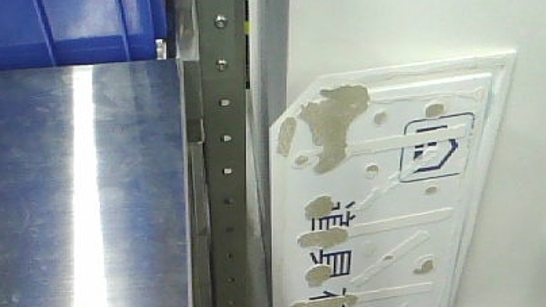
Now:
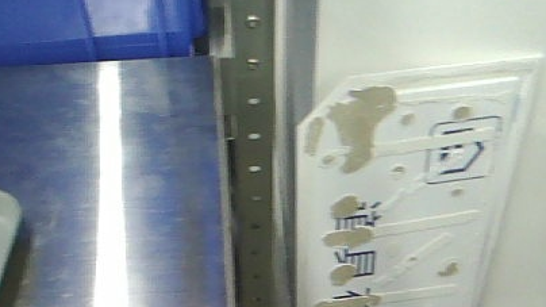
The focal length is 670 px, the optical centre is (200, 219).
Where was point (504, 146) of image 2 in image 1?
[478, 143]
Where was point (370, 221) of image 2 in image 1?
[345, 220]
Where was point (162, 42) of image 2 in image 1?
[126, 45]
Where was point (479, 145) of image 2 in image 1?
[452, 142]
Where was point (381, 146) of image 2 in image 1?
[355, 146]
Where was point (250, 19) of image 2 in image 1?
[219, 19]
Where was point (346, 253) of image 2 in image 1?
[322, 254]
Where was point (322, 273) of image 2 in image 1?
[298, 275]
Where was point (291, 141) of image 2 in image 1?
[265, 142]
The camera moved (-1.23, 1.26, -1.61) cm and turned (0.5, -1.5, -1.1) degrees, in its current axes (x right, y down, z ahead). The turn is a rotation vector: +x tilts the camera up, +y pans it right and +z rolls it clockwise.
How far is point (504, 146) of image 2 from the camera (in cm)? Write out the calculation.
In image 1: (478, 143)
Lens distortion: small
Corrected for the turn = (478, 143) rotated by (-0.5, 1.5, 1.1) degrees = (500, 154)
Parallax in y = 154 - 146 = 8 px, too small to triangulate
Estimated depth ≈ 90.4 cm
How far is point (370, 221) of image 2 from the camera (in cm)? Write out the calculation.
In image 1: (345, 220)
Lens distortion: small
Corrected for the turn = (345, 220) rotated by (-0.5, 1.5, 1.1) degrees = (363, 229)
Parallax in y = 229 - 221 = 8 px, too small to triangulate
Estimated depth ≈ 95.4 cm
